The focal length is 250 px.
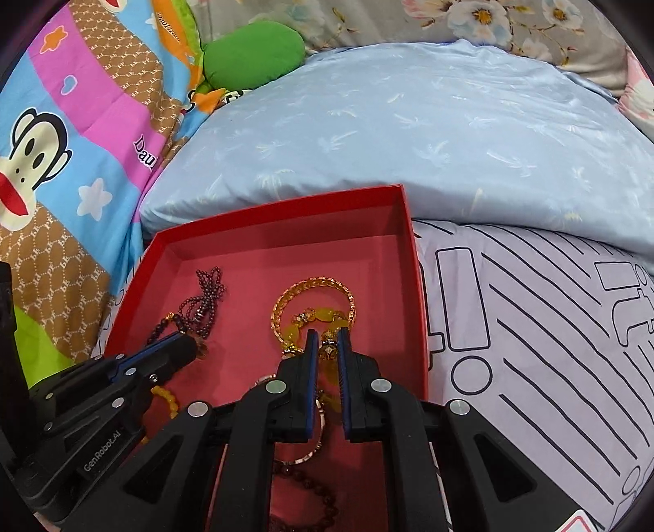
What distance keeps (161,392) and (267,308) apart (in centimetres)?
12.0

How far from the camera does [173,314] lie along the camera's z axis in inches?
8.00

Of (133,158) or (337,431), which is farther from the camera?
(133,158)

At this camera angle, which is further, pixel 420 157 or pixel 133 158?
pixel 133 158

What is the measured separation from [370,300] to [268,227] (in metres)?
0.10

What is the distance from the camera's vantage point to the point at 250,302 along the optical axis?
19.3cm

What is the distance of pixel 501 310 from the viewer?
13.5 centimetres

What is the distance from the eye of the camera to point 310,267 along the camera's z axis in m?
0.20

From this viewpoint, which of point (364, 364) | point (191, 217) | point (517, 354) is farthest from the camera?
point (191, 217)

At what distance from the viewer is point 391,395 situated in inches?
2.90

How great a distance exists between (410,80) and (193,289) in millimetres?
459

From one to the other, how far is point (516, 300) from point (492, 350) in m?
0.04

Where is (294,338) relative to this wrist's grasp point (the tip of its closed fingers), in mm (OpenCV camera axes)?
(-23, 5, 33)

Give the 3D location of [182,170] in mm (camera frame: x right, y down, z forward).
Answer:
(-225, -163, 322)

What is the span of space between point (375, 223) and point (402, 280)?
48 mm

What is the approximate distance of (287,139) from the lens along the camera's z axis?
0.27 meters

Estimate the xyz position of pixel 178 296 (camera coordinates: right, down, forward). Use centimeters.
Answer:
(-14.9, 2.1, 22.1)

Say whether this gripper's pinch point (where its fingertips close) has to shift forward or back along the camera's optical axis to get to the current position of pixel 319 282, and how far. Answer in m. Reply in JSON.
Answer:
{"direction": "forward", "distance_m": 0.054}

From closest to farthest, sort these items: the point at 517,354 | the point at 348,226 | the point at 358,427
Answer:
the point at 358,427 → the point at 517,354 → the point at 348,226

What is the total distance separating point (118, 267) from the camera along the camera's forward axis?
287 mm

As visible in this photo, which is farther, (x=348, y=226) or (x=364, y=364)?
(x=348, y=226)

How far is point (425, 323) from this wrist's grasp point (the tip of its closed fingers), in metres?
0.05

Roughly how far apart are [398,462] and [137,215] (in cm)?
43.6

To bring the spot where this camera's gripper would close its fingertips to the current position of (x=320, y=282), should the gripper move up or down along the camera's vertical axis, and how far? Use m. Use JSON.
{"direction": "up", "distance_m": 0.031}

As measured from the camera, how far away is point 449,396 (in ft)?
0.39

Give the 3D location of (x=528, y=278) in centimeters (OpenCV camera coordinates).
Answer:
(14.3, 0.2, 13.9)

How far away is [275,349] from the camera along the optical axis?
0.544 ft
